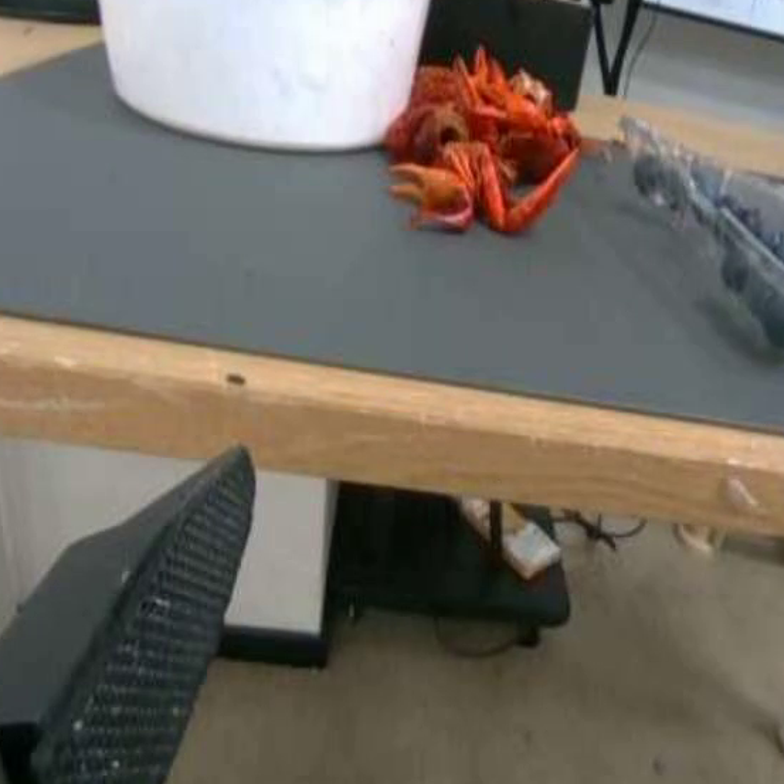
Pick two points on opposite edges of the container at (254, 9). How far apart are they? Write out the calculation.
True size ≈ 19.2 cm
Endpoints: (100, 3), (426, 16)
Size in pixels = √((426 − 100)² + (16 − 3)²) = 326 px
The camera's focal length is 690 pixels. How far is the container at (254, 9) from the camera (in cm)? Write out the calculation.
Depth = focal length × true size / size in pixels = 690 × 19.2 / 326 = 40.6 cm
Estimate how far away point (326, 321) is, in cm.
26.4
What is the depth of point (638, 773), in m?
1.123
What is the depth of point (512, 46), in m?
0.677
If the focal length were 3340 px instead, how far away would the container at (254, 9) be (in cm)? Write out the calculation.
Depth = focal length × true size / size in pixels = 3340 × 19.2 / 326 = 196.7 cm
